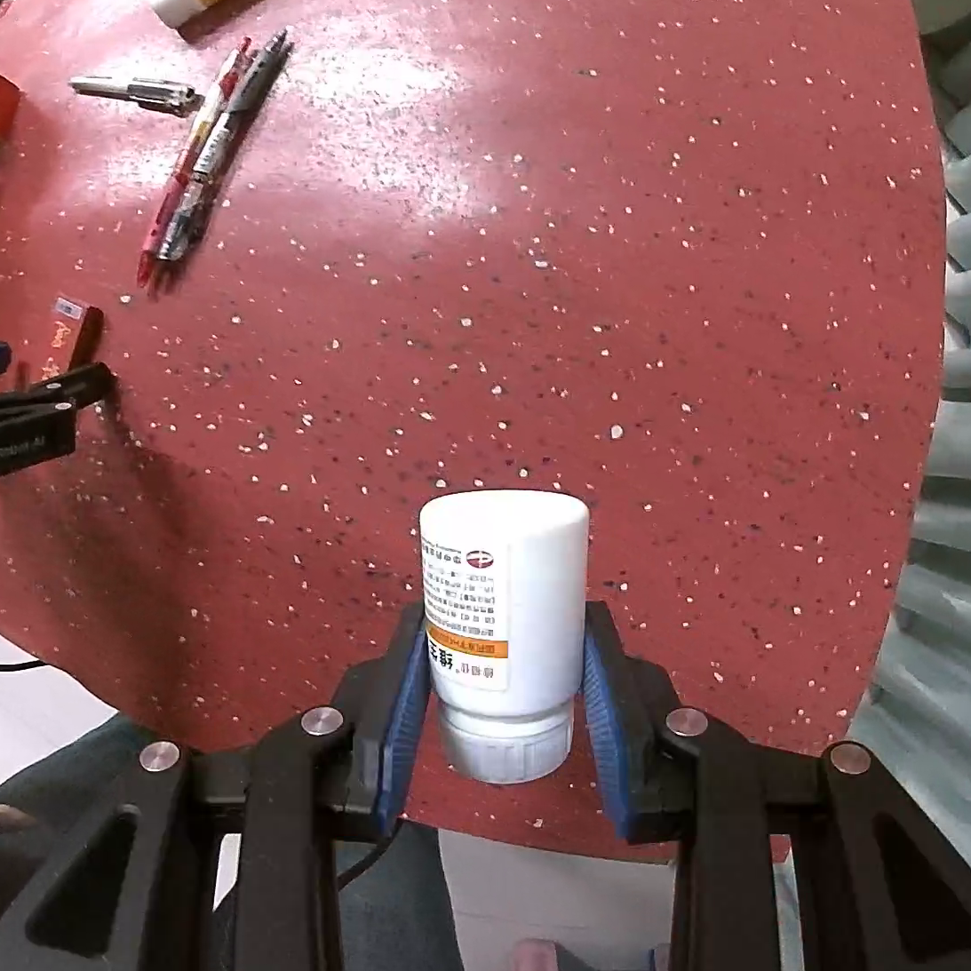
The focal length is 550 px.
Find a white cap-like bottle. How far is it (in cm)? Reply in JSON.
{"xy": [502, 557], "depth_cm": 8.9}
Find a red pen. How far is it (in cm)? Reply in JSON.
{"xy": [235, 59], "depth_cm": 19.7}
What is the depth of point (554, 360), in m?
0.21
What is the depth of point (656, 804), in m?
0.06
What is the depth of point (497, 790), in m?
0.23
